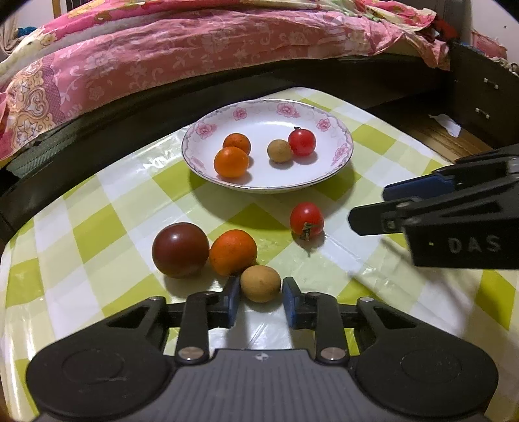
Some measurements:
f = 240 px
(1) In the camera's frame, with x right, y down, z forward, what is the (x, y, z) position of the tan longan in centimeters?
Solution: [-0.1, 3.6, 14.6]
